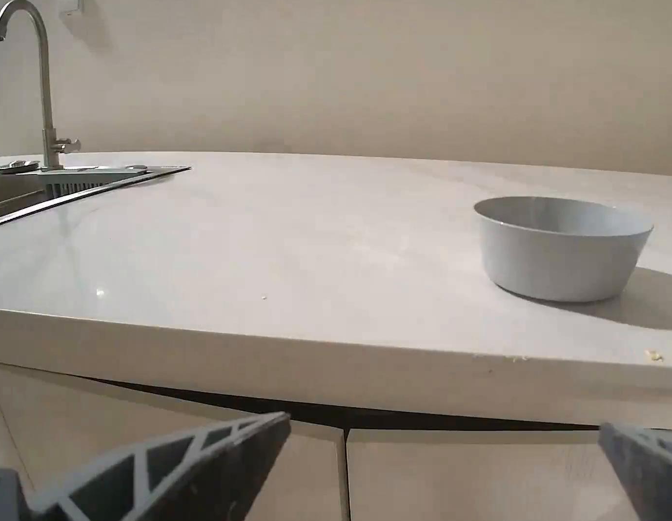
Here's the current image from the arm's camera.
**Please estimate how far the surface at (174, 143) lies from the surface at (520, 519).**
49.5 in

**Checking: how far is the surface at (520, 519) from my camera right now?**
8.9 in

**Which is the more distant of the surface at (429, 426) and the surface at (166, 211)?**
the surface at (166, 211)

